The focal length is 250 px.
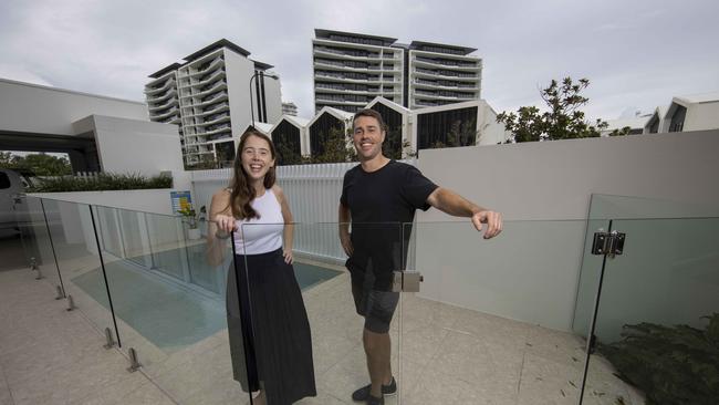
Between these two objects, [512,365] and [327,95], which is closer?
[512,365]

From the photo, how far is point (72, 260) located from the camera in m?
3.08

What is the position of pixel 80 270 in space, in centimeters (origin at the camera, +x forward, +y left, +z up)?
(296, 327, -80)

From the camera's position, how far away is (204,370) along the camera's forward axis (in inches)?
72.7

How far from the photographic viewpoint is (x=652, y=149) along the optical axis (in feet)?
6.43

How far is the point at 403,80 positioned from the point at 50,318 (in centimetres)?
4435

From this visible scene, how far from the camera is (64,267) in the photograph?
3.27 m

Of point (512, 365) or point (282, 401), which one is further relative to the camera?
point (512, 365)

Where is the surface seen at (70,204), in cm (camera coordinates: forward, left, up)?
(285, 325, -2)

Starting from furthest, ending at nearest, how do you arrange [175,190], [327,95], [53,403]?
1. [327,95]
2. [175,190]
3. [53,403]

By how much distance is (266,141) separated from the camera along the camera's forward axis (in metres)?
1.37

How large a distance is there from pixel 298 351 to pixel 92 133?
9.25 meters

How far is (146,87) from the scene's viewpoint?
46094 mm

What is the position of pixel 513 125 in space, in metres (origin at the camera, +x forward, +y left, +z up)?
(2.89, -1.76, 0.88)

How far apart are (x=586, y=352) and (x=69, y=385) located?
12.3ft

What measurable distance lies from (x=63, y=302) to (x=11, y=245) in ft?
14.5

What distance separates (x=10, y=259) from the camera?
4.75m

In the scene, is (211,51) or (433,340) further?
(211,51)

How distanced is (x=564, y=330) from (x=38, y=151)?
13987mm

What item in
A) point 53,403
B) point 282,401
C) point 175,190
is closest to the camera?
point 282,401

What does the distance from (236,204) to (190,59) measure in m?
52.0

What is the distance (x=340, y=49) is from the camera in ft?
129

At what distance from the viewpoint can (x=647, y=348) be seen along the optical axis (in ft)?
5.74
